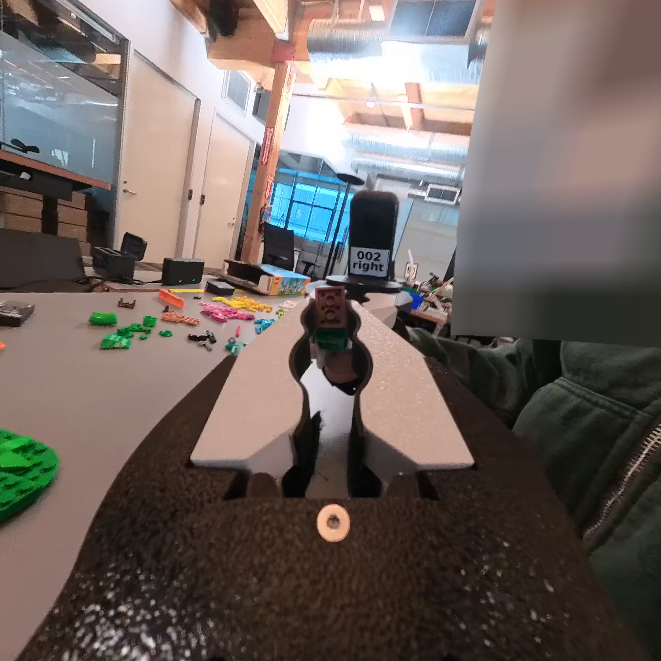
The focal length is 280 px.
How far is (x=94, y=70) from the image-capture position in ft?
9.57

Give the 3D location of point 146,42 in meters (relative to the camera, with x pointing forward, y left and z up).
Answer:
(3.148, 2.093, 3.273)

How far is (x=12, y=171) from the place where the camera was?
1235mm

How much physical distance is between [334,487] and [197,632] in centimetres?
18.6

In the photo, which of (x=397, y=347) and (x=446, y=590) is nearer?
(x=446, y=590)

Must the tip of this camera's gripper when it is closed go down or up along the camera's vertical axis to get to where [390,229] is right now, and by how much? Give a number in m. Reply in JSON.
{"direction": "up", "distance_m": 0.080}

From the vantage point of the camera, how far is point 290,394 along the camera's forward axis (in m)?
0.08

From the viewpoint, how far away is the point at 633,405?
17.1cm

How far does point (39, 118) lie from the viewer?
2699 millimetres

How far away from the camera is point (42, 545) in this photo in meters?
0.13

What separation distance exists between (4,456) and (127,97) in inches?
180.48

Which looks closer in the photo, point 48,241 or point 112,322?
point 112,322

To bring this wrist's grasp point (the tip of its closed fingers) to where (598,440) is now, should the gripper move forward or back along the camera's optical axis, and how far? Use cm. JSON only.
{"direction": "forward", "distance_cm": 2.6}

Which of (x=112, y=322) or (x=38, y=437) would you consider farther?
(x=112, y=322)

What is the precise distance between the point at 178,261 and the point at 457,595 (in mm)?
710

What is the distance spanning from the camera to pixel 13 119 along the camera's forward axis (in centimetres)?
256.2

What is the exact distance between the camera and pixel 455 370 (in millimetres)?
329

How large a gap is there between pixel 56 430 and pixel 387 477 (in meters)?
0.23

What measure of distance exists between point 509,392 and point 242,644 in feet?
1.18

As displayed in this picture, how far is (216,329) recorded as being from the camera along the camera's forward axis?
447 mm

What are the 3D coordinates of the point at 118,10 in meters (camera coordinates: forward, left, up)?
(2.864, 2.192, 3.305)

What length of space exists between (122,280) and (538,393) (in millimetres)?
686

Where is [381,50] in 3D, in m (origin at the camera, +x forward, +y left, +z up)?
(2.422, -0.446, 2.443)

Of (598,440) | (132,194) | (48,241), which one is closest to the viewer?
(598,440)

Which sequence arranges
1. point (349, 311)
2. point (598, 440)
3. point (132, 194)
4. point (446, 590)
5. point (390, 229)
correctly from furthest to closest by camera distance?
point (132, 194) > point (390, 229) > point (598, 440) > point (349, 311) > point (446, 590)

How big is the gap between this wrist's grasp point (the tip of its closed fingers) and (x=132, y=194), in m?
4.66

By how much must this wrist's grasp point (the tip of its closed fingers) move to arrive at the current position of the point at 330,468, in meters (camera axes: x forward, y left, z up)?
(0.072, 0.000, -0.127)
